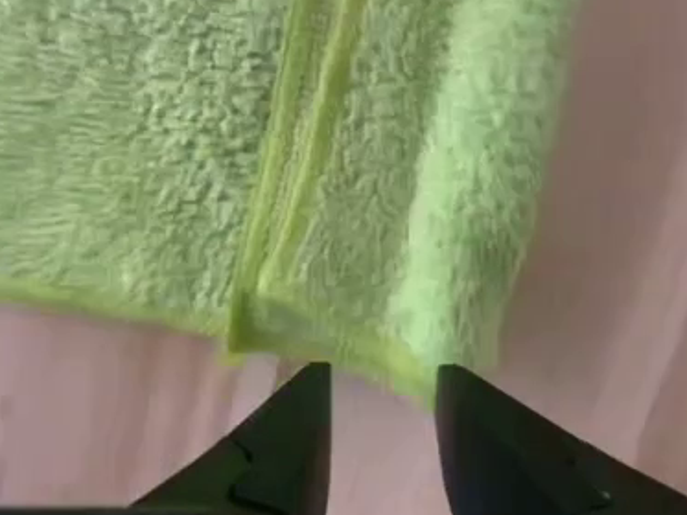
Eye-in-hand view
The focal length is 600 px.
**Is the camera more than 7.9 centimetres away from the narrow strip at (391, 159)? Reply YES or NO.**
YES

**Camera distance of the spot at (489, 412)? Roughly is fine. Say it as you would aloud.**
eight centimetres

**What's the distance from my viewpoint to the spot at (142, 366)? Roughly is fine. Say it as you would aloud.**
fourteen centimetres

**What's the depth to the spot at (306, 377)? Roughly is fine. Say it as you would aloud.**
ten centimetres

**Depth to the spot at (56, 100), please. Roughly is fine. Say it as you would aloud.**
thirteen centimetres

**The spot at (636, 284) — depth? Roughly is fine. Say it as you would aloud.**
fourteen centimetres

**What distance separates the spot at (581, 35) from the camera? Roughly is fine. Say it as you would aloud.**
fourteen centimetres

